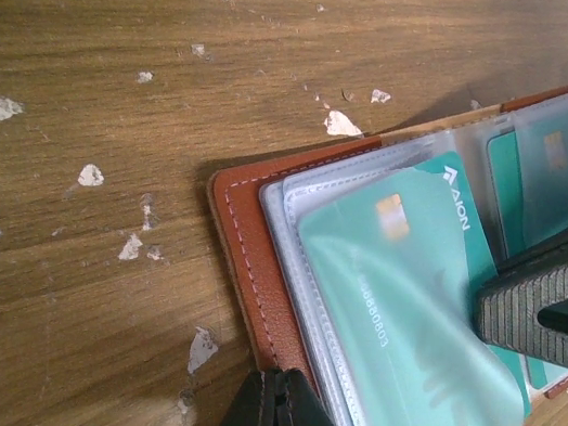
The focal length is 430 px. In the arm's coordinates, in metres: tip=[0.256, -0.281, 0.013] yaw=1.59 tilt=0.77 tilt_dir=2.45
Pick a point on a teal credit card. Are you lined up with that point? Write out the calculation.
Teal credit card: at (398, 253)
Spot straight below the gripper: (264, 394)
Error right in the picture ~ 0.032 m
Error up in the picture ~ 0.033 m
Picture right, in the arm's axes = (cos(yaw), sin(yaw)) = (cos(1.59), sin(1.59)) = (-0.019, 1.000)
Picture up, in the arm's axes = (-sin(yaw), cos(yaw)) = (-1.000, -0.019)
Move = error right * picture right + error up * picture up = 0.032 * (-0.019, 1.000) + 0.033 * (-1.000, -0.019) = (-0.034, 0.031) m
New position = tip + move = (0.256, -0.281) + (-0.034, 0.031) = (0.222, -0.250) m
Distance to move = sqrt((-0.034)**2 + 0.031**2) = 0.046 m
Lined up (within 0.02 m)? 0.046 >= 0.02, so no
